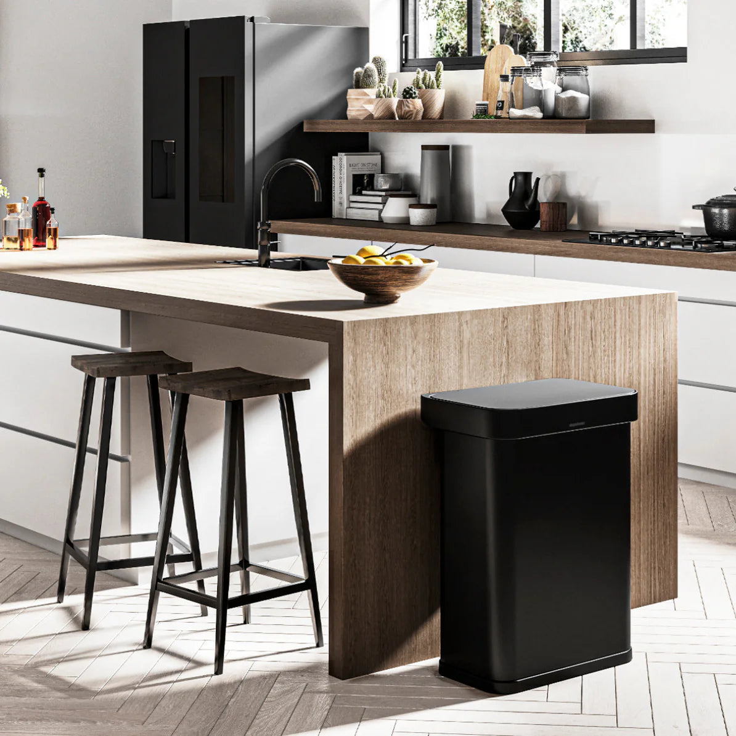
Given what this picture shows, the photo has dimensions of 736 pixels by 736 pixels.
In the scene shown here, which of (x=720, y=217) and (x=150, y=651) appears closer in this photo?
(x=150, y=651)

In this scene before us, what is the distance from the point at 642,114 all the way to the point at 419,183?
5.00ft

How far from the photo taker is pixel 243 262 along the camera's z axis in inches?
174

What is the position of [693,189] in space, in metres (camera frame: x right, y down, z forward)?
(1.48, -0.81, 5.82)

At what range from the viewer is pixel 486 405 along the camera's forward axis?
290 cm

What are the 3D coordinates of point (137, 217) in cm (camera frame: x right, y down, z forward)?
(-145, -95, 809)

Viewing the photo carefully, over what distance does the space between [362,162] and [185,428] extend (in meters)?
4.02

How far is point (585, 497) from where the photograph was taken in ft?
10.00

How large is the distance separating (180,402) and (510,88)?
3.64m

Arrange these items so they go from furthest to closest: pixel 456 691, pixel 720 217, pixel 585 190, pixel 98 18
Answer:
pixel 98 18, pixel 585 190, pixel 720 217, pixel 456 691

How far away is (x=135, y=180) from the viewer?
8.02 meters

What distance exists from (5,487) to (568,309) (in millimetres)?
2093

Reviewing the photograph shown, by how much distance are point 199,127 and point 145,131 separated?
1.72 feet

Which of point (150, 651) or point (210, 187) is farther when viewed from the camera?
point (210, 187)

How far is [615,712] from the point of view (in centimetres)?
287

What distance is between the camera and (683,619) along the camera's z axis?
3492mm

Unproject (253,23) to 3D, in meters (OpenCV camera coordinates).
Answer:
(-0.61, -1.84, 6.83)

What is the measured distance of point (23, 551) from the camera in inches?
165

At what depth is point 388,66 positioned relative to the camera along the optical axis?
293 inches

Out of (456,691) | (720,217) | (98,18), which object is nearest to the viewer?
(456,691)

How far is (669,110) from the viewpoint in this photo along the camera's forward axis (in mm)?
5902

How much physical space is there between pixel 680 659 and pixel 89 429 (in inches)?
73.5

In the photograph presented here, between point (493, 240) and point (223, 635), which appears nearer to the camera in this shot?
point (223, 635)
